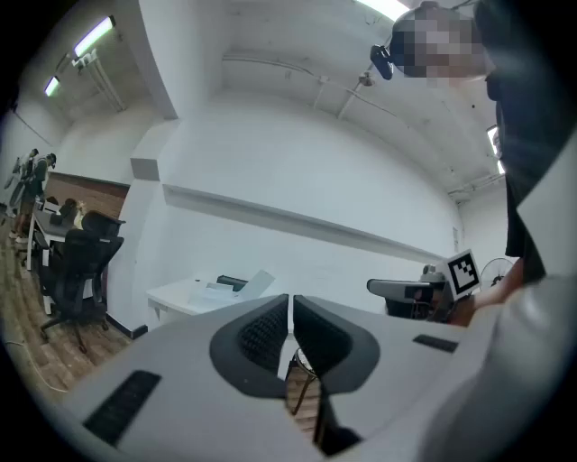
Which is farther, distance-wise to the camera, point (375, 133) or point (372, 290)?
point (375, 133)

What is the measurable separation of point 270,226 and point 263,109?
4.714 ft

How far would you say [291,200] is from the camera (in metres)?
1.167

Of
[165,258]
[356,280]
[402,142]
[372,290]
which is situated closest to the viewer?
[372,290]

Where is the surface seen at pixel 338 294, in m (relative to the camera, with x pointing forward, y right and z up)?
(1.269, 0.494, -0.664)

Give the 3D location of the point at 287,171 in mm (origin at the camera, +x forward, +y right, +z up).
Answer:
(1213, -27, 540)

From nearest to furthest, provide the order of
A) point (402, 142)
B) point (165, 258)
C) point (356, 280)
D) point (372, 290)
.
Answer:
point (372, 290) → point (165, 258) → point (356, 280) → point (402, 142)

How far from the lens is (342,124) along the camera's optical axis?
1.550 m

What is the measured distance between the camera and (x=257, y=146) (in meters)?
1.203

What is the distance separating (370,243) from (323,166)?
3.303ft

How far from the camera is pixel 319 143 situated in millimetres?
1371

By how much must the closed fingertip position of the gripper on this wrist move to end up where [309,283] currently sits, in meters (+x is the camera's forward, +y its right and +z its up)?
(1.118, 0.177, -0.459)

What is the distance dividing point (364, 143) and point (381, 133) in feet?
1.721

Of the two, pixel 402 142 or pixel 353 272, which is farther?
pixel 402 142

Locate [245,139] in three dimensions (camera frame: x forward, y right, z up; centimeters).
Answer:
(119.2, -44.7, 91.2)

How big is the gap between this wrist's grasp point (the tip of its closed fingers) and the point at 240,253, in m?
1.143

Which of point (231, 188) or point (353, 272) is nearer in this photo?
point (231, 188)

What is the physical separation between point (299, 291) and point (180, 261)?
1.130 m

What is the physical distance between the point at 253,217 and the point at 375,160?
5.673 ft

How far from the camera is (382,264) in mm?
1433

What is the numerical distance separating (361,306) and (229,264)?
1.441 meters

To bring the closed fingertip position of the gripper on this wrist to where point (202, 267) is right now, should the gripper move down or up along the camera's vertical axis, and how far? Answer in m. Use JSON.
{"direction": "down", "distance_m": 0.282}

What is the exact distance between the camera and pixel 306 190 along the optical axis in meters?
1.217

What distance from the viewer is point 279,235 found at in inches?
49.06

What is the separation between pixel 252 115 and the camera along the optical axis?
127.1cm

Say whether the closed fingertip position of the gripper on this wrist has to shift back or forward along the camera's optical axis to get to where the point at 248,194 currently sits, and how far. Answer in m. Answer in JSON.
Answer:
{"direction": "forward", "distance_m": 0.988}

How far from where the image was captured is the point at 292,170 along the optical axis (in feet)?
4.035
